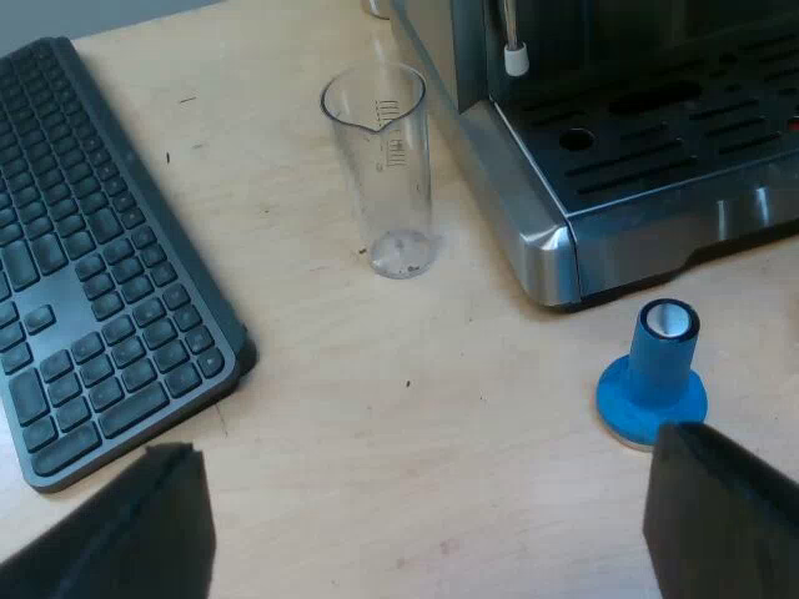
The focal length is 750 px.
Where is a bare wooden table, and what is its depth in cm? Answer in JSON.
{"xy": [373, 424], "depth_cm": 38.6}
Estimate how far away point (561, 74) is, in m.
0.455
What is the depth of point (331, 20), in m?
0.646
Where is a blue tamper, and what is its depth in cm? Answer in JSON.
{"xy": [652, 374], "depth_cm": 33.3}
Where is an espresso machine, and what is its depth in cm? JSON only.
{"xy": [649, 162], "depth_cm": 40.2}
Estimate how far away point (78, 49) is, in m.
0.666
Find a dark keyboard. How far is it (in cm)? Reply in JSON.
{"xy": [101, 248], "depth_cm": 47.3}
